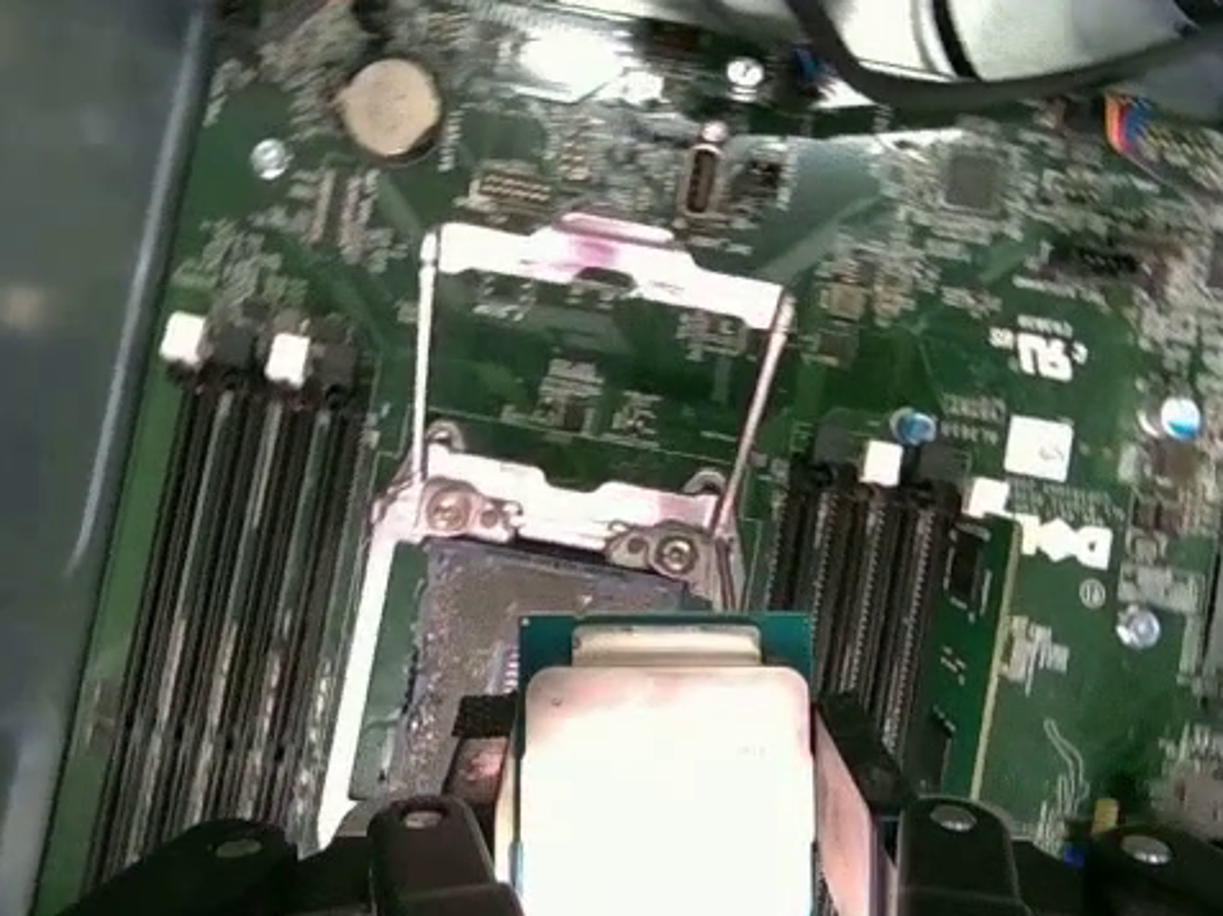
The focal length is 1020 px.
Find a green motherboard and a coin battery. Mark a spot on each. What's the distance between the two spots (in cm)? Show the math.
Green motherboard: at (1021, 280), depth ≈ 21.4 cm
Coin battery: at (393, 101), depth ≈ 20.8 cm
Gap in the image plane ≈ 13.6 cm
Depth gap = 21.4 - 20.8 = 0.6 cm
Total distance = √(gap in the image plane² + depth gap²) = √(13.6² + 0.6²) = 13.6 cm
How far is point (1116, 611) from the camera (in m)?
0.209
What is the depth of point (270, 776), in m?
0.201
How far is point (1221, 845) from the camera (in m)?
0.172
